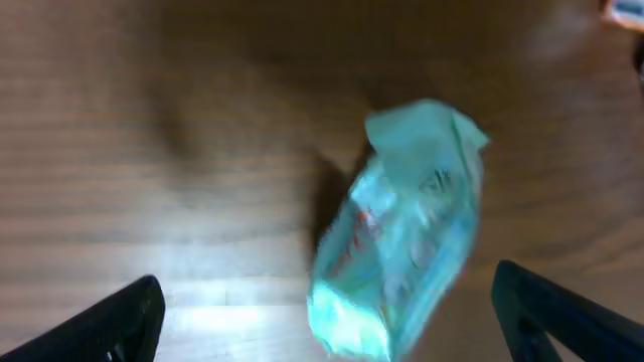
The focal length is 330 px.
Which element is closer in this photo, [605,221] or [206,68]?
[206,68]

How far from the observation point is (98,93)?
0.129 metres

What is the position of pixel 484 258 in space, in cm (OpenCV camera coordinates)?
(9.6, 4.6, 18.8)

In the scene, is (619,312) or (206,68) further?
(619,312)

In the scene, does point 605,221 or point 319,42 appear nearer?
point 319,42

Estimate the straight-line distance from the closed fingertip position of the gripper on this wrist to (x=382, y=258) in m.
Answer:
0.047

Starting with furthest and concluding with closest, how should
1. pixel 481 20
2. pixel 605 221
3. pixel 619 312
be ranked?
pixel 619 312 → pixel 605 221 → pixel 481 20

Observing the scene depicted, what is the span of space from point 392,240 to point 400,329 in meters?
0.033

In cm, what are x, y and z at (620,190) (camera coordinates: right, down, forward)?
(18.5, 0.7, 19.9)

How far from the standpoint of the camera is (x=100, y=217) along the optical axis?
13.9cm

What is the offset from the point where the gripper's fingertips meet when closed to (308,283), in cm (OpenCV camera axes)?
(-0.5, 1.8, 7.2)

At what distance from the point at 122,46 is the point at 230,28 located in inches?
1.68

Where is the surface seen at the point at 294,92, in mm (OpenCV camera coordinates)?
(-11, -39, 145)

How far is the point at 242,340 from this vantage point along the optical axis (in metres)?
0.165

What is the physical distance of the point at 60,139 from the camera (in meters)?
0.129

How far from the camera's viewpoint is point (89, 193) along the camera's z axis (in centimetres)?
13.6

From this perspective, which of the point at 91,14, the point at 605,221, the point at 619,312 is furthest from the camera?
the point at 619,312

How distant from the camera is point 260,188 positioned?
15.1cm

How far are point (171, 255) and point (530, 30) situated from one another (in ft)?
0.679

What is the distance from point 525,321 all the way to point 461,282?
0.113 meters

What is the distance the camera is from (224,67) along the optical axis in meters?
0.137

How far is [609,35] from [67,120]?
0.265 metres

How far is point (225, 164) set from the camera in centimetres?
14.5

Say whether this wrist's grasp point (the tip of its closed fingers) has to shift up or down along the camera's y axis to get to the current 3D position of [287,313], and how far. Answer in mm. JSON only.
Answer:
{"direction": "down", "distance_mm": 34}

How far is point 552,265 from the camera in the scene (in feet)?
0.657

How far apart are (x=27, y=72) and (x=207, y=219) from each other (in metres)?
0.088

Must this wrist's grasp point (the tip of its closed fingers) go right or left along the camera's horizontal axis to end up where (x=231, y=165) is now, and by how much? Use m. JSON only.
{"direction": "left", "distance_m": 0.039}
